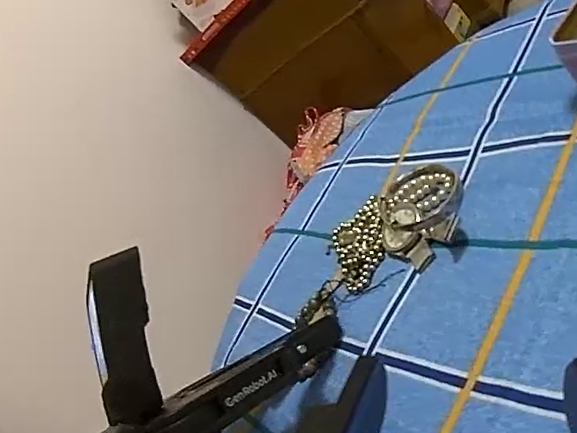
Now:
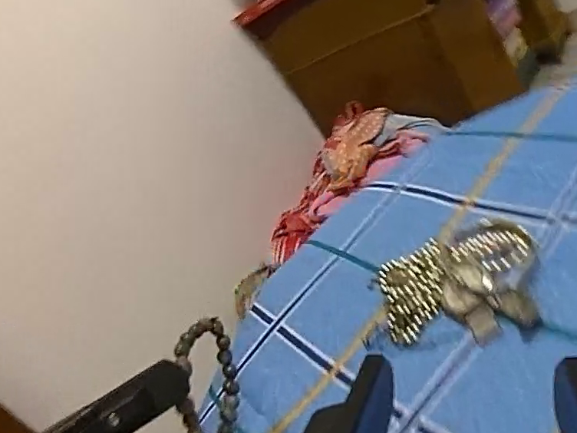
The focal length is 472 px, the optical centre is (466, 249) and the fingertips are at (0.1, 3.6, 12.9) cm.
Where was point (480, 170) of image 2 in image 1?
[407, 129]
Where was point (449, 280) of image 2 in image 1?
[387, 226]
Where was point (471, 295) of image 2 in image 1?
[407, 233]
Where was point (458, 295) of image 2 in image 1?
[396, 236]
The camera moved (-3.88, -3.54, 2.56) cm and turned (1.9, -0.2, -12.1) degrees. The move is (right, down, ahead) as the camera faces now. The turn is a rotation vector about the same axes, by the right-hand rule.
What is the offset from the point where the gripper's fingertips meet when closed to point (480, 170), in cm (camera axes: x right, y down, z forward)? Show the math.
Same point in image 1: (407, 129)
Lens distortion: small
Corrected for the turn = (407, 129) rotated by (-1.9, 0.2, 12.1) degrees = (434, 136)
Shift in x = 434 − 480 = -46 px
Pixels from centre = 434 − 466 = -32 px
Depth = (focal length × move right − pixels from centre × move ahead) ÷ shift = (472 × (-3.88) − (-32) × 2.56) ÷ (-46) = (-1831.36 − (-81.92)) ÷ (-46) = -1749.44 ÷ (-46) = 38.0 cm
Right of the camera = (x − centre x) × depth ÷ focal length = (480 − 466) × 38.0 ÷ 472 = 1.1 cm
Down from the camera = (y − centre y) × depth ÷ focal length = (170 − 249) × 38.0 ÷ 472 = -6.4 cm
Offset = (right, down, depth) − fingertips = (1.1, -6.4, 38.0) − (0.1, 3.6, 12.9) = (1.0, -10.0, 25.1) cm
Would the fingertips close on that exact spot? no
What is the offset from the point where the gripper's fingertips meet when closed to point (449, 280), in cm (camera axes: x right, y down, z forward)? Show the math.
Same point in image 1: (387, 226)
Lens distortion: small
Corrected for the turn = (387, 226) rotated by (-1.9, 0.2, 12.1) degrees = (394, 226)
Shift in x = 394 − 449 = -55 px
Pixels from centre = 394 − 466 = -72 px
Depth = (focal length × move right − pixels from centre × move ahead) ÷ shift = (472 × (-3.88) − (-72) × 2.56) ÷ (-55) = (-1831.36 − (-184.32)) ÷ (-55) = -1647.04 ÷ (-55) = 29.9 cm
Right of the camera = (x − centre x) × depth ÷ focal length = (449 − 466) × 29.9 ÷ 472 = -1.1 cm
Down from the camera = (y − centre y) × depth ÷ focal length = (280 − 249) × 29.9 ÷ 472 = 2.0 cm
Offset = (right, down, depth) − fingertips = (-1.1, 2.0, 29.9) − (0.1, 3.6, 12.9) = (-1.2, -1.6, 17.0) cm
Would the fingertips close on that exact spot? no
